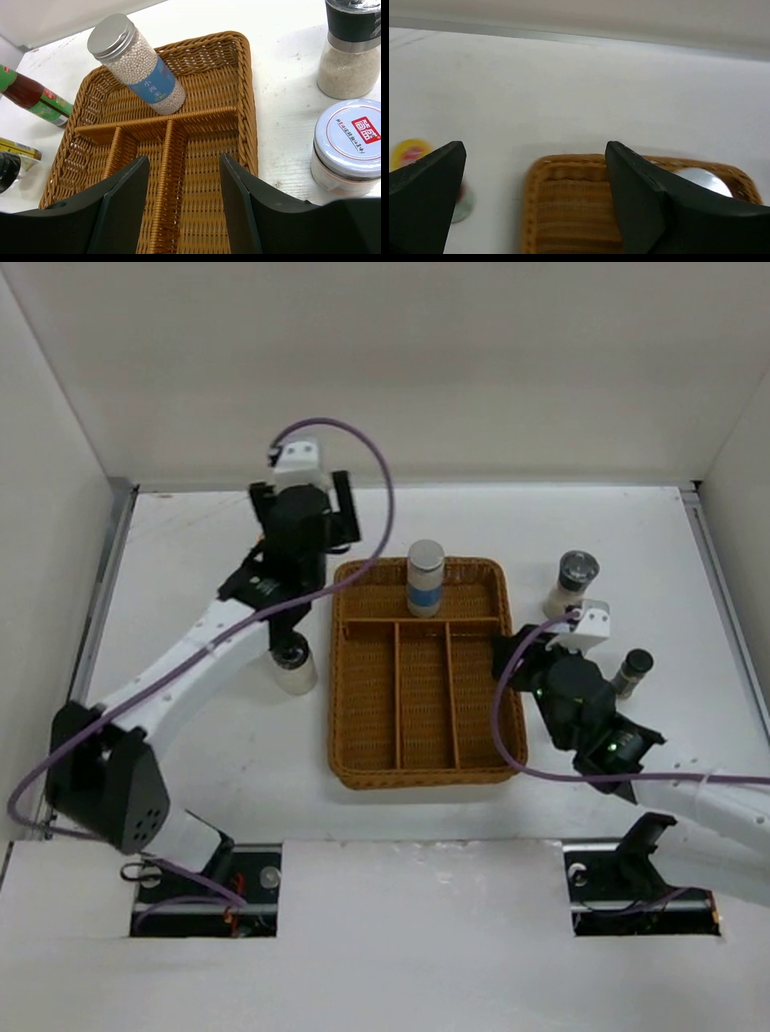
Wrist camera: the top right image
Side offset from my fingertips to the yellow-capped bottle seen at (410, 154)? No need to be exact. left 10 cm
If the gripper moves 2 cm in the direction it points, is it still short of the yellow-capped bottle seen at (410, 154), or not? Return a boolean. true
